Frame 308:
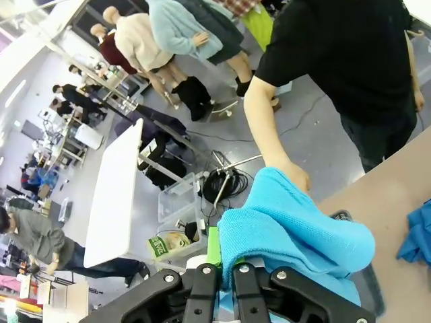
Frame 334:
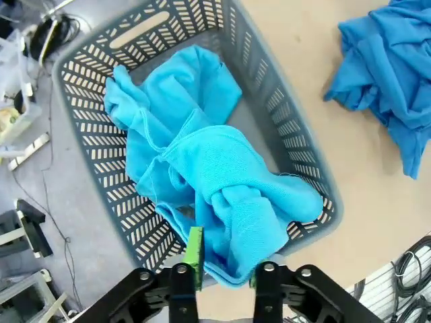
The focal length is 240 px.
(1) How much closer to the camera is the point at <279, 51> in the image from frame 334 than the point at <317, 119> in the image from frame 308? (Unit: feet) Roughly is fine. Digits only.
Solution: 5
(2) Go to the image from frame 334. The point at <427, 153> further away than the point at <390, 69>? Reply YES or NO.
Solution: YES
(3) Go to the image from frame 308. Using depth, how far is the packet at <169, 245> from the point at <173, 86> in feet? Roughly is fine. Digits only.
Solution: 6
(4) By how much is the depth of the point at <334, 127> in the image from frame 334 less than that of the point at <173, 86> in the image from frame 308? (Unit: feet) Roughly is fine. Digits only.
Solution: 8
